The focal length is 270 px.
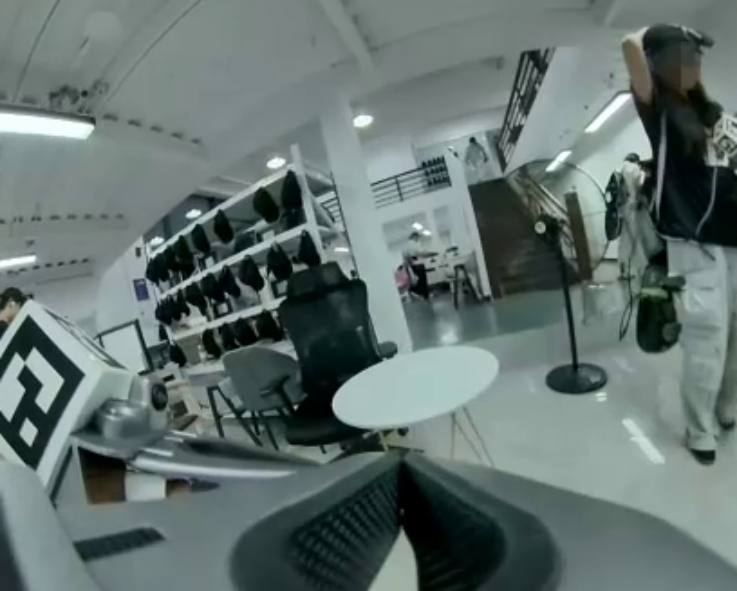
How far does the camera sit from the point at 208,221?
81.34 inches

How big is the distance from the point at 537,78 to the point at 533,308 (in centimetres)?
352.0

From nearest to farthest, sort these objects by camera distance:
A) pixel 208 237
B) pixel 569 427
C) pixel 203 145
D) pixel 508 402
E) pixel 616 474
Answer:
pixel 616 474 → pixel 569 427 → pixel 508 402 → pixel 208 237 → pixel 203 145

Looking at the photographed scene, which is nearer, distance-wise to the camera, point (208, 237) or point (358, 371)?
point (358, 371)

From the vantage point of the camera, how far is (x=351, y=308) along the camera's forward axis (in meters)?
1.505

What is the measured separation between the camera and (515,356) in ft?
6.325

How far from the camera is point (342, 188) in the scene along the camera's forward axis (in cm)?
217.0

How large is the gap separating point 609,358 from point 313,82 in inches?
130.16

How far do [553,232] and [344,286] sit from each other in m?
1.245

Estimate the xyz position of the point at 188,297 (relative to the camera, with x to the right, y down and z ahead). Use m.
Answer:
(-1.516, -0.003, 2.140)

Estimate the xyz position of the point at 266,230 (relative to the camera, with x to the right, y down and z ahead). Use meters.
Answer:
(-0.811, -0.515, 2.120)

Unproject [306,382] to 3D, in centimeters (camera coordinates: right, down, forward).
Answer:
(-35.4, 47.6, 146.7)

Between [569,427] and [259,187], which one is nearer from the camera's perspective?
[569,427]

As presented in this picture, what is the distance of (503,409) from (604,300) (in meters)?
1.608

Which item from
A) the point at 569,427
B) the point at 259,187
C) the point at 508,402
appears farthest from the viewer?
the point at 259,187

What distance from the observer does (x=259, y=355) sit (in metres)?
1.421

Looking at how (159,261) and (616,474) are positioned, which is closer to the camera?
(616,474)

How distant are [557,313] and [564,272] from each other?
91.2cm

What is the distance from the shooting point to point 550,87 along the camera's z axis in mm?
2542

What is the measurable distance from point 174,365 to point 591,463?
10.714 ft

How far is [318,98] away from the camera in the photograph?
2.137 metres

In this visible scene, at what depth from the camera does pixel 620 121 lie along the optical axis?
265.7 centimetres

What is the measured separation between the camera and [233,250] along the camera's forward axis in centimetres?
229.8
